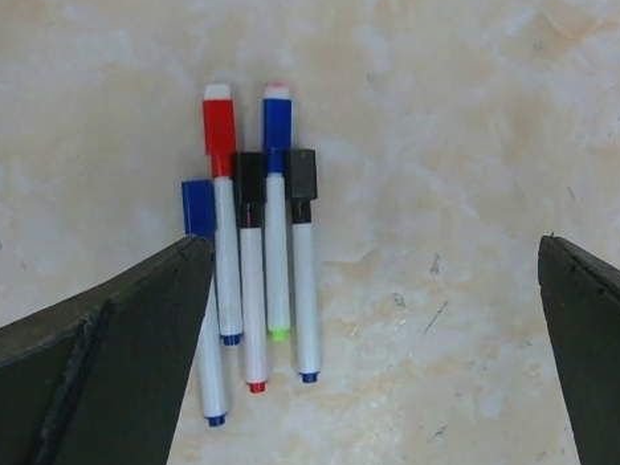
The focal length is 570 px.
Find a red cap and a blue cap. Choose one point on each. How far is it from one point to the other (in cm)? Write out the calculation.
Red cap: pixel (220, 142), depth ≈ 24.6 cm
Blue cap: pixel (274, 106), depth ≈ 25.3 cm
Gap across the image ≈ 2.7 cm
Depth gap = 25.3 - 24.6 = 0.7 cm
Total distance = sqrt(gap across the image^2 + depth gap^2) = sqrt(2.7^2 + 0.7^2) = 2.8 cm
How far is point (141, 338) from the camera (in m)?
0.104
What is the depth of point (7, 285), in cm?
22.6
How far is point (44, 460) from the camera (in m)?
0.074
